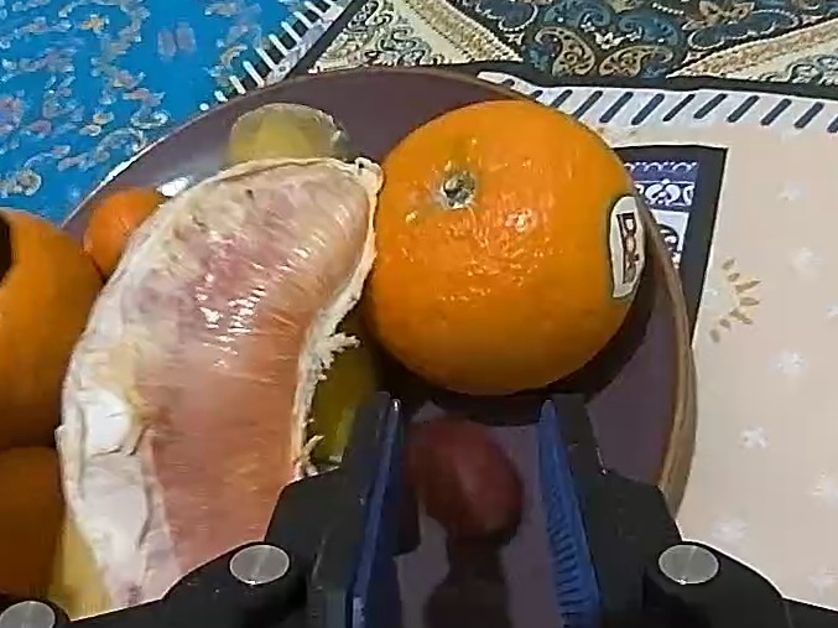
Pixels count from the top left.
If you stuck a marker halfway between the medium orange at x=509, y=217 and the peeled pomelo wedge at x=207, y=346, which side of the marker would the peeled pomelo wedge be on, left or right?
=> Left
Plotting raw top-origin pixel (x, y) centers on a standard y-up chart, which point sits nearer the chart's top, the medium orange at x=509, y=217 or the peeled pomelo wedge?
=> The peeled pomelo wedge
If you stood behind the lens, would the peeled pomelo wedge be on your right compared to the medium orange at x=509, y=217?
=> No
If the image is read out row by row starting from the top, is the peeled pomelo wedge reached after the medium orange at x=509, y=217?
=> Yes
